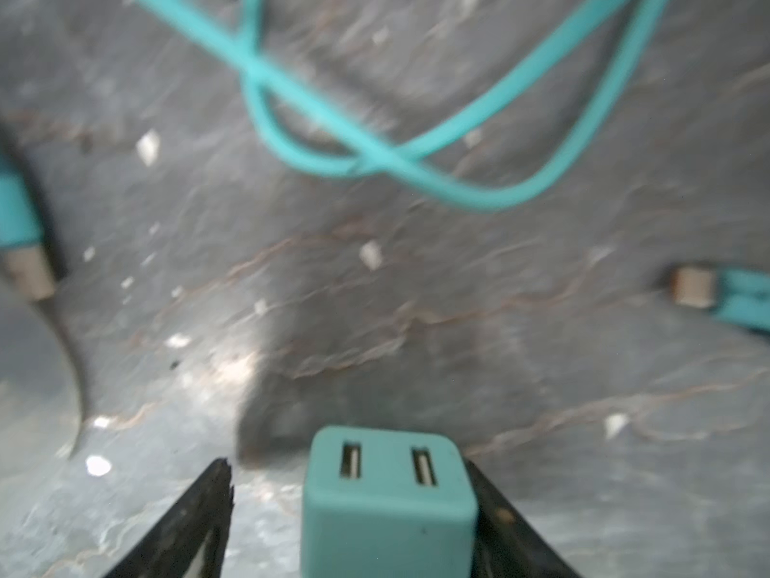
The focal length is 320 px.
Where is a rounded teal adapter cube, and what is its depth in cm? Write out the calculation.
Position in the image: (389, 508)
Opposite edges: (303, 501), (477, 509)
Span in pixels = √((477 − 303)² + (509 − 501)²) = 174 px
True span ≈ 3.7 cm
Distance from the camera = focal length × true span / span in pixels = 320 × 3.7 / 174 = 6.8 cm
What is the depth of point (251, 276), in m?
0.09
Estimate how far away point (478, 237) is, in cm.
7.8
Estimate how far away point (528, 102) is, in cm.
6.9
